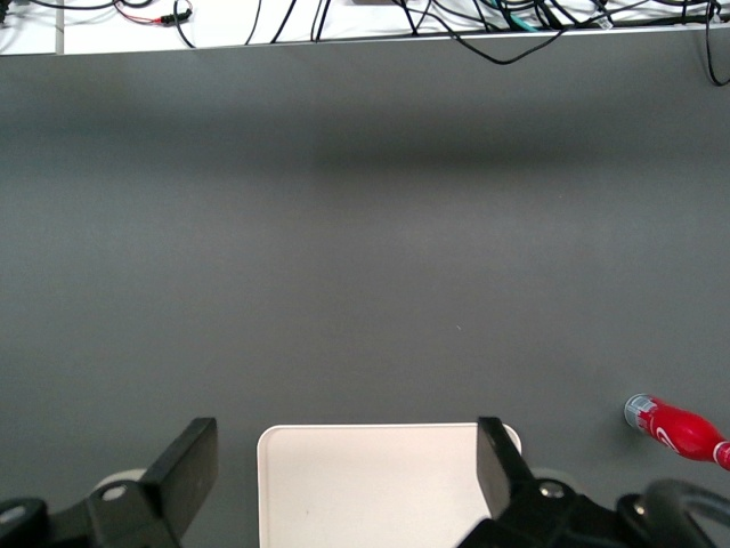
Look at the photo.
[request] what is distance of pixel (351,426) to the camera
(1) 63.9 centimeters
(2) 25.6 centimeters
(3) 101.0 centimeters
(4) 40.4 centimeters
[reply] 1
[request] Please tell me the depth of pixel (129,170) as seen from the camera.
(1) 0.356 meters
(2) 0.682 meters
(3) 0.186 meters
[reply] 2
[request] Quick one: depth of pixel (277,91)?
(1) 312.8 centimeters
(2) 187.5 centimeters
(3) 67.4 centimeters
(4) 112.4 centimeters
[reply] 3
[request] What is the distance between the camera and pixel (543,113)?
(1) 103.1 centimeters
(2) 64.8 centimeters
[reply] 2
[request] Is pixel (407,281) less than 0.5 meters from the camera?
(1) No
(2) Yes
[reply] 1
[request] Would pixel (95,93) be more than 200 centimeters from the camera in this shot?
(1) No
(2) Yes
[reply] 1
